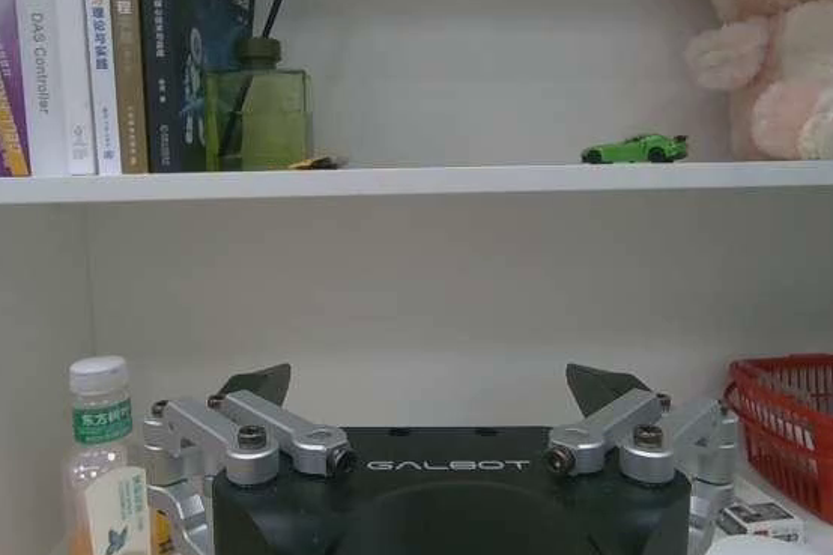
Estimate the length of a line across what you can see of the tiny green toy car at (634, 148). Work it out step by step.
Actual span ≈ 7.5 cm
Opposite edges: (588, 148), (686, 148)
Apparent span = 686 − 588 = 98 px
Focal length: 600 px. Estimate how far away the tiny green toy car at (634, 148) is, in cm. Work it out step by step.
Distance from the camera = focal length × actual span ÷ apparent span = 600 × 7.5 ÷ 98 = 45.9 cm
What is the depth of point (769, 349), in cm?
70.8
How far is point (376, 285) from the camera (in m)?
0.669
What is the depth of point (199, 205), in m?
0.649
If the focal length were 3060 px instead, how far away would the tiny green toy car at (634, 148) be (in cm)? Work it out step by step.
Distance from the camera = focal length × actual span ÷ apparent span = 3060 × 7.5 ÷ 98 = 234.2 cm
